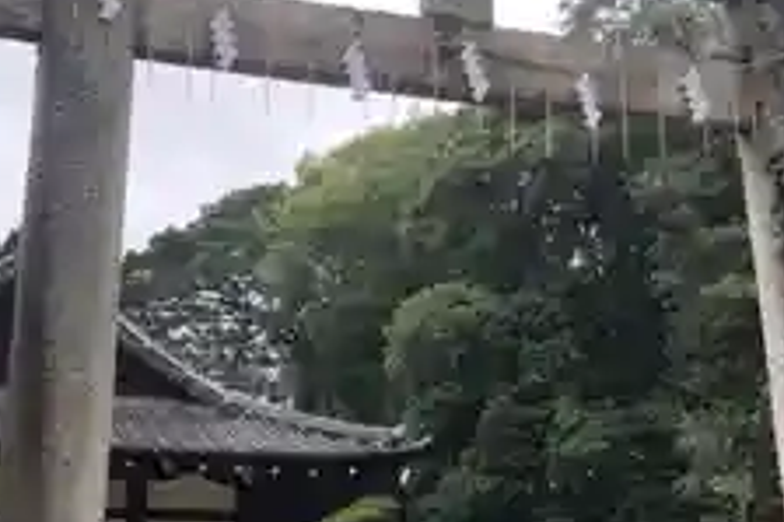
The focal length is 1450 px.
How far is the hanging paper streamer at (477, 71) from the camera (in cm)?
678.1
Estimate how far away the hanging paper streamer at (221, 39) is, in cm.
626.2
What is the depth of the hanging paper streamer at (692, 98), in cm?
718.8
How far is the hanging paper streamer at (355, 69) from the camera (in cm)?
658.6
